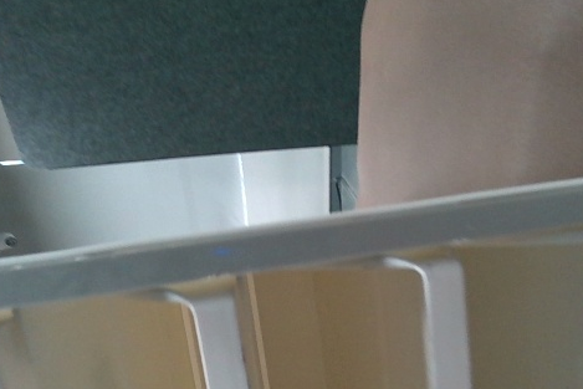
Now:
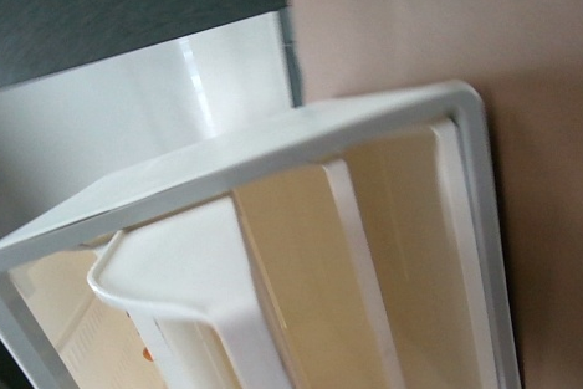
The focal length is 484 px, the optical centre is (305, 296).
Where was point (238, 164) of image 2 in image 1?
[265, 233]
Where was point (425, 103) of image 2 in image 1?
out of view
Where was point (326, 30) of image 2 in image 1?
[401, 133]
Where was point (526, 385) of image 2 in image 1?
out of view
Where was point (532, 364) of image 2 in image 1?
out of view
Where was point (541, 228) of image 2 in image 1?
out of view
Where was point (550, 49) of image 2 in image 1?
out of view
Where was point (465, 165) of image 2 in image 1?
out of view
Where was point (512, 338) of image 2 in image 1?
out of view
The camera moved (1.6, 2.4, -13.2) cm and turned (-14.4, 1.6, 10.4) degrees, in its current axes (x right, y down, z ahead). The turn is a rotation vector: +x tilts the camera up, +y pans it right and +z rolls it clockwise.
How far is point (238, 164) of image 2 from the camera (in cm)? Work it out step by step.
In image 1: (265, 233)
Lens distortion: small
With the camera's turn undone = (265, 233) rotated by (14.4, -1.6, -10.4) degrees = (225, 113)
Disparity in y = 113 - 164 = -51 px
Pixels from centre = 113 - 296 = -183 px
Depth = (focal length * move down - pixels from centre * move ahead) / disparity = (484 * 2.4 - (-183) * (-13.2)) / (-51) = (1161.6 - 2415.6) / (-51) = -1254 / (-51) = 24.6 cm
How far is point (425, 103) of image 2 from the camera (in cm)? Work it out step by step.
In image 1: out of view, so can't triangulate
Depth ~ 26.2 cm
